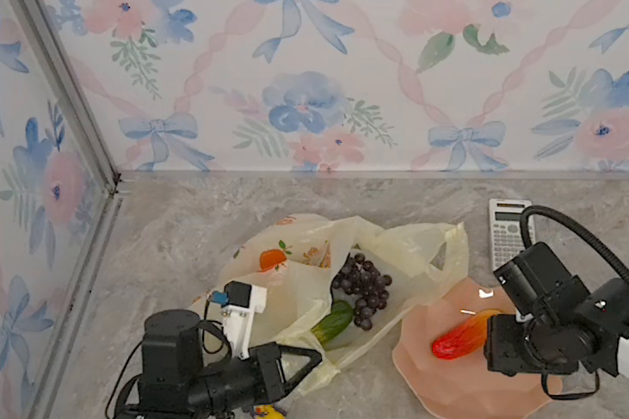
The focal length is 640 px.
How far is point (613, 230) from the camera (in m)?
1.172
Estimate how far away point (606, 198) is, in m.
1.218
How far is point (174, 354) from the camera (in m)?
0.642
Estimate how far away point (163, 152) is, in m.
1.248
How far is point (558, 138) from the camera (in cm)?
123.2
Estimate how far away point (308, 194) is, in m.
1.225
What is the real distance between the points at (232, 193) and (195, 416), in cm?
63.8
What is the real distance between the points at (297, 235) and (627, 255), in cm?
58.0
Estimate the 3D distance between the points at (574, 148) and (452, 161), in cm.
23.7
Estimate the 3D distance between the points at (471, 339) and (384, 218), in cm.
32.0
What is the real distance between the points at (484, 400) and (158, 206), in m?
0.697
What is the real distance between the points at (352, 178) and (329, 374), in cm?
54.1
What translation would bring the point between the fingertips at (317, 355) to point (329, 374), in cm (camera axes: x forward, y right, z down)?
-2.1, 1.6, 2.0
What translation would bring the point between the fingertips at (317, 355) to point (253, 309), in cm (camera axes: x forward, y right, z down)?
-4.8, -7.2, -6.4
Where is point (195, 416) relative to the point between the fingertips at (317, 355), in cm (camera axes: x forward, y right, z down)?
-15.9, -10.9, 3.4
